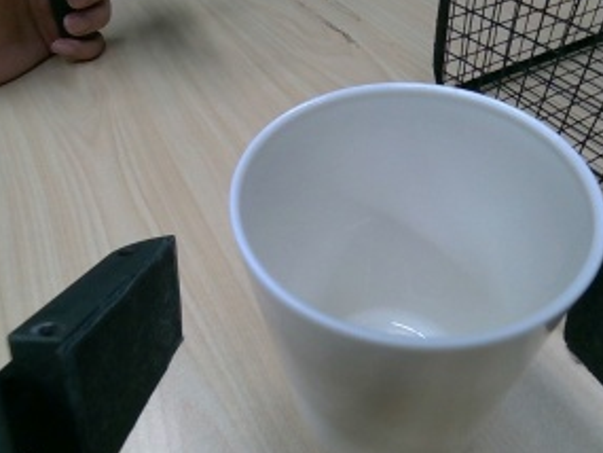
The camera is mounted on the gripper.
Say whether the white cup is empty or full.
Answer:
Empty
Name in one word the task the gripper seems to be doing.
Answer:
Grasping
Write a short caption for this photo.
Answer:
White cup between black gripper jaws
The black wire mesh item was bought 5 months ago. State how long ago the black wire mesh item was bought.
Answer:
5 months ago
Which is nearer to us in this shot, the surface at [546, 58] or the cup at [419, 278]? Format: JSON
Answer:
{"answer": "cup at [419, 278]"}
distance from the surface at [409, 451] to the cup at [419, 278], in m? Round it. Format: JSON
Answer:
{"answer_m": 0.06}
